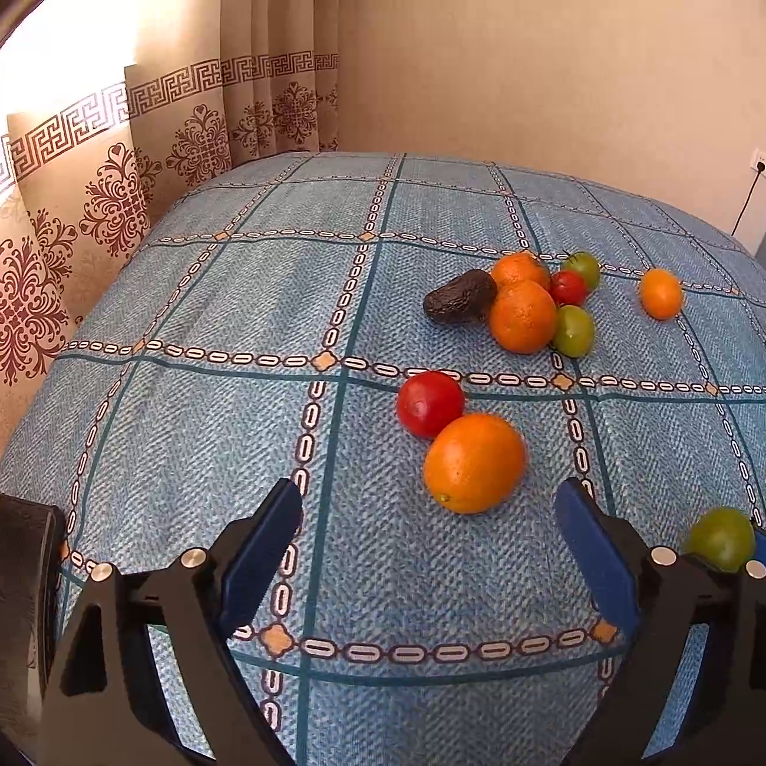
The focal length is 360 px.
The big orange located at (476, 458) vs the green tomato located at (575, 333): which one is larger in actual size?
The big orange

With respect to the big orange located at (476, 458), is the smaller orange located at (660, 288) on the right or the left as seen in the photo?
Right

Up or down in the image: which way must the smaller orange located at (660, 288) move to reach the big orange located at (476, 458)?
Down

